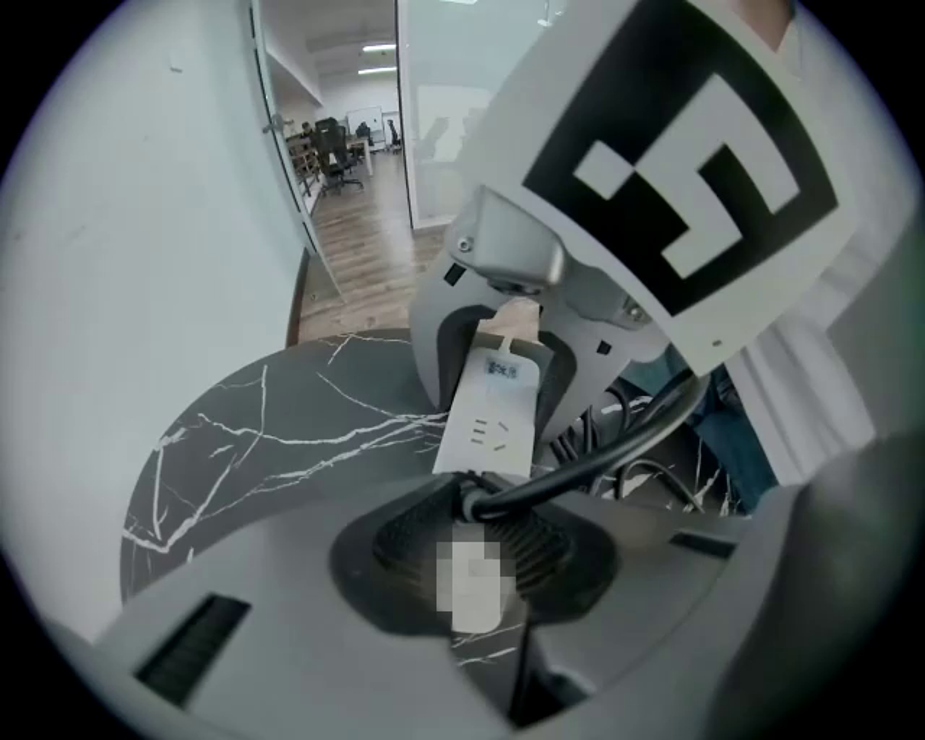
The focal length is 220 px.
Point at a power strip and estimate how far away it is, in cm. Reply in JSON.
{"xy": [489, 432], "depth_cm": 12.8}
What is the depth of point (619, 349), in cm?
10.1
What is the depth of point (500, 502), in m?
0.061
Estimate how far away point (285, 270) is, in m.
1.043
